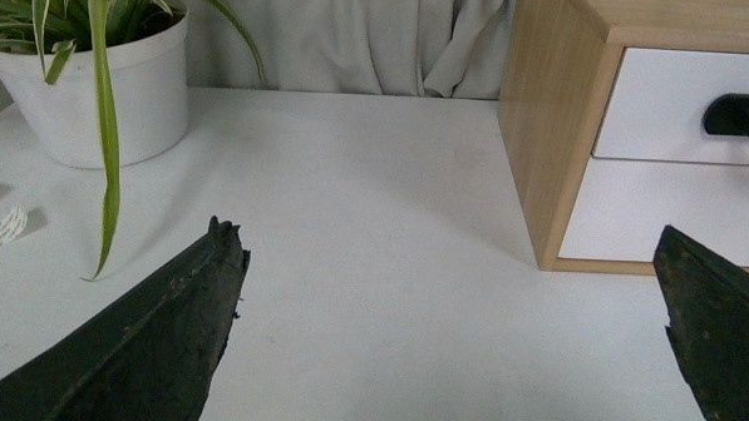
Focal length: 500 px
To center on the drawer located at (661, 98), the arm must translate right.
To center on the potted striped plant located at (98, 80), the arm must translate left.
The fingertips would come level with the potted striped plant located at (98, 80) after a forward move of 10.2 inches.
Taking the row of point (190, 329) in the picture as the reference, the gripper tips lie above it.
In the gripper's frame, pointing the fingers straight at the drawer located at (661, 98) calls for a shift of 6.3 inches to the right and 2.6 inches down.
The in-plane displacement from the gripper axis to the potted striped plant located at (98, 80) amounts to 9.0 inches to the left and 2.8 inches down.
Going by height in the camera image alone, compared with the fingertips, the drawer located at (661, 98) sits higher.
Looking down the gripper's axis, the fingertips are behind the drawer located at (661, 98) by 8.4 inches.
